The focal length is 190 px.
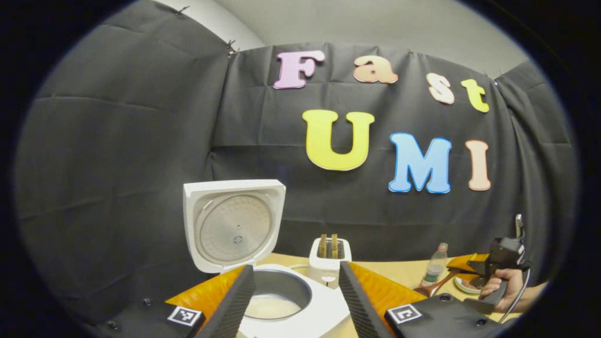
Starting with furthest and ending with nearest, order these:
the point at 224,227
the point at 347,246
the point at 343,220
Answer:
the point at 343,220 → the point at 347,246 → the point at 224,227

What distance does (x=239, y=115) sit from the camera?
1034mm

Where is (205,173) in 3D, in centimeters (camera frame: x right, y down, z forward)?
(-52.4, 2.2, 96.0)

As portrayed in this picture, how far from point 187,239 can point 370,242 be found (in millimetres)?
848

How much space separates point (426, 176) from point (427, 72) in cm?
74.7

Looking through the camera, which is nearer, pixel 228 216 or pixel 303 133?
pixel 228 216

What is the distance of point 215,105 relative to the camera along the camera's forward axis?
1.020 metres

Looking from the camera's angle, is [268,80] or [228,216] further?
[268,80]

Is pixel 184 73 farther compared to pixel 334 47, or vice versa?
pixel 334 47

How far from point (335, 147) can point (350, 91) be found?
0.384 meters

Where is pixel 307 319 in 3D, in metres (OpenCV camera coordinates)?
(0.019, 0.330, 0.257)

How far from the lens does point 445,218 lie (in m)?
0.766

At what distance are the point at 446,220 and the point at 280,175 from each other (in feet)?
3.128

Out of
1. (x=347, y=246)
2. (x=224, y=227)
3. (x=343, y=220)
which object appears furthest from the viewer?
(x=343, y=220)

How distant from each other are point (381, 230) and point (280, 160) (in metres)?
0.667

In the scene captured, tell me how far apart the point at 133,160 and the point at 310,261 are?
805 mm

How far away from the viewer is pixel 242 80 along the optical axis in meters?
1.072

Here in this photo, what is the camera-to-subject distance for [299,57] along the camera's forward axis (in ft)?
3.382

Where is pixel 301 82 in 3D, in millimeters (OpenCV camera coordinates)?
(13, -575, 1010)

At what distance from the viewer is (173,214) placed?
0.733 metres

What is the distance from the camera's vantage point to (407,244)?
0.813 metres

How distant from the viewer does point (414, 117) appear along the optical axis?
854mm

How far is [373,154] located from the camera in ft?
2.946
